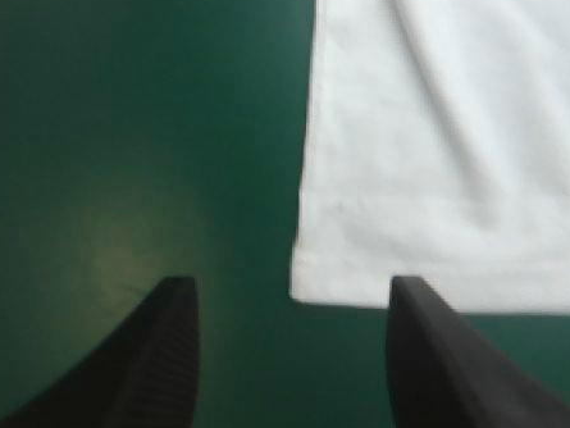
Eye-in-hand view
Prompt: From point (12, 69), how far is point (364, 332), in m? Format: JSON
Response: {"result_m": 0.196}

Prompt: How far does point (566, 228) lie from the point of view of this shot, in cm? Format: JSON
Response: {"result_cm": 26.3}

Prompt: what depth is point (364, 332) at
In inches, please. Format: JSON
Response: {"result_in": 11.1}

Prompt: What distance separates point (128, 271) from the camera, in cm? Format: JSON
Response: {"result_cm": 29.0}

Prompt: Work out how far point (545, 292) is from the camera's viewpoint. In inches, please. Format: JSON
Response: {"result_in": 10.5}

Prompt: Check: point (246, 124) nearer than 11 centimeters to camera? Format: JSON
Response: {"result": false}

